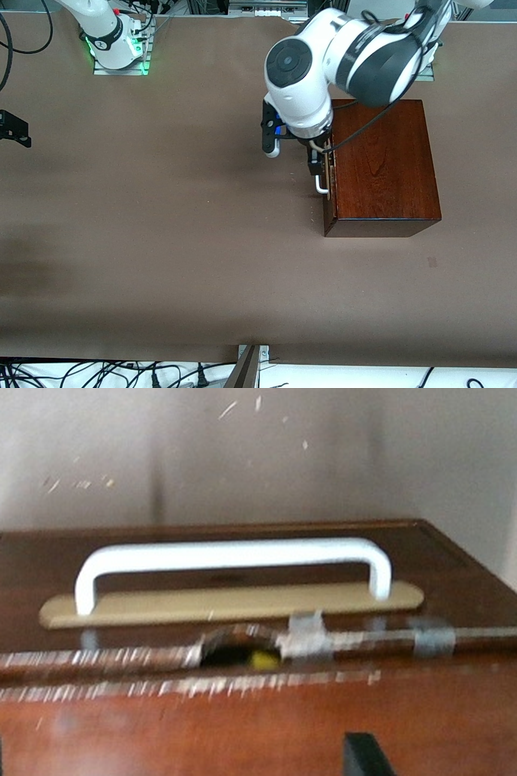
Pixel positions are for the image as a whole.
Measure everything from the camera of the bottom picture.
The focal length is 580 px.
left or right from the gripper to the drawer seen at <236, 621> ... right
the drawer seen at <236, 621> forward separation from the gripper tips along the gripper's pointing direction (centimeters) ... 13.0
